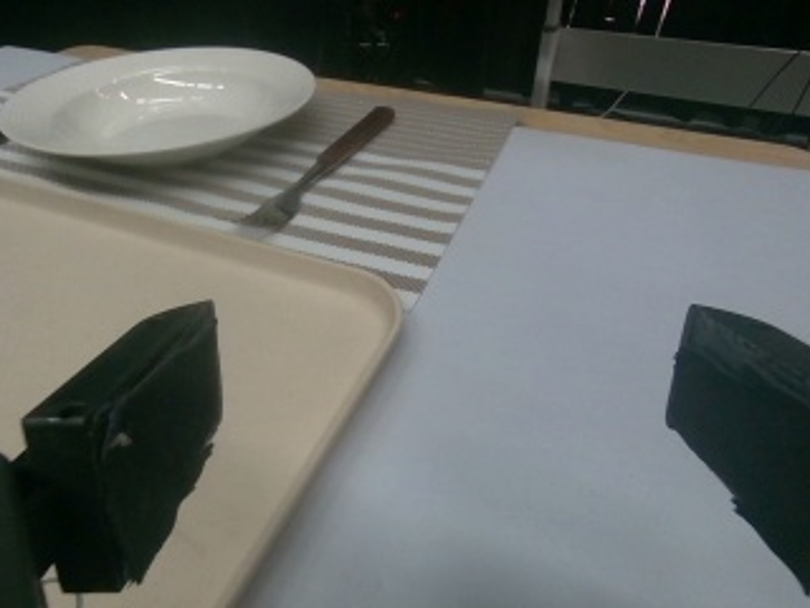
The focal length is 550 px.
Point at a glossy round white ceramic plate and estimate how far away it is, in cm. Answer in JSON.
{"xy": [160, 107], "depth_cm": 44.0}
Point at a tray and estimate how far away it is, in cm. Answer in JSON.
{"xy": [11, 272], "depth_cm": 28.0}
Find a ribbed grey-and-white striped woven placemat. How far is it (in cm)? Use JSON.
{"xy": [383, 209], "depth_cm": 32.9}
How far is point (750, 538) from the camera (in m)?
0.174
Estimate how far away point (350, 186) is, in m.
0.349
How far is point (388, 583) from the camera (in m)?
0.164
